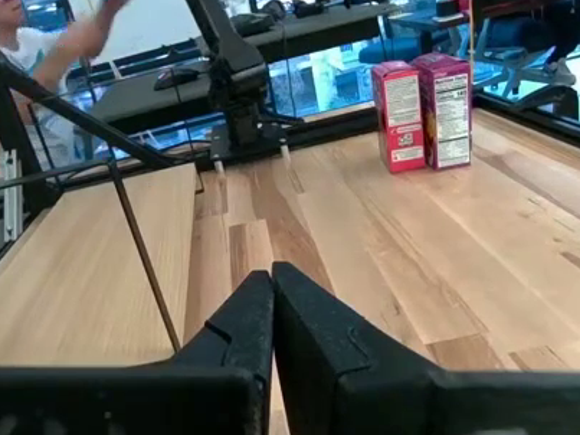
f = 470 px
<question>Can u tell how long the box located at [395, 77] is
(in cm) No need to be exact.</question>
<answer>Estimated 13 centimetres.</answer>
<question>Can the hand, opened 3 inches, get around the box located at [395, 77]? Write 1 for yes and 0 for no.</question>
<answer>1</answer>
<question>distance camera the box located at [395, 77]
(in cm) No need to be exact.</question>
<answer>The box located at [395, 77] sits about 54 centimetres away.</answer>
